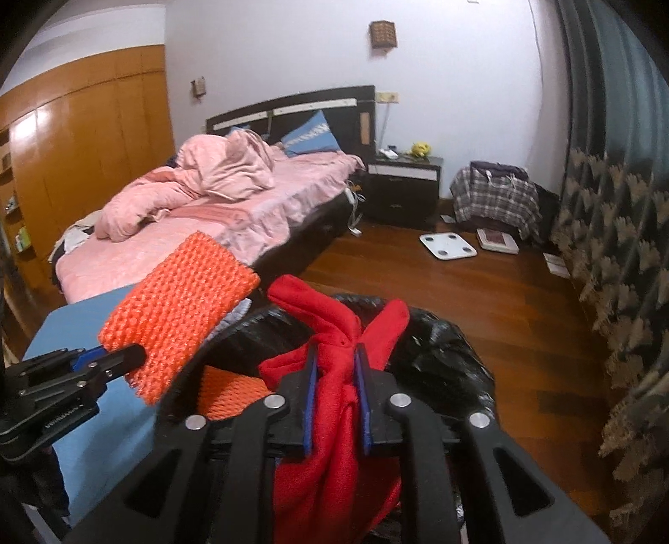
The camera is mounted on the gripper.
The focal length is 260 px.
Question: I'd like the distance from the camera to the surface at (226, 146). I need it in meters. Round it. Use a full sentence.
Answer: Along the camera's viewing axis, the surface at (226, 146) is 1.02 meters out.

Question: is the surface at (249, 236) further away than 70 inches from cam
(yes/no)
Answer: no

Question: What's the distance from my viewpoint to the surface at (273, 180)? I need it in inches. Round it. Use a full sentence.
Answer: From the viewpoint of this photo, the surface at (273, 180) is 52 inches away.

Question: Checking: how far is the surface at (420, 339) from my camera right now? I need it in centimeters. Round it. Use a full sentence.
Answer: In this image, the depth of the surface at (420, 339) is roughly 28 centimeters.

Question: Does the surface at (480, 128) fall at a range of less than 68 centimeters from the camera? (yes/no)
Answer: no

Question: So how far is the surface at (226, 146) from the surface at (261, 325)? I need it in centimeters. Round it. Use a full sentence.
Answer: Measured in 3D, the distance from the surface at (226, 146) to the surface at (261, 325) is 103 centimeters.

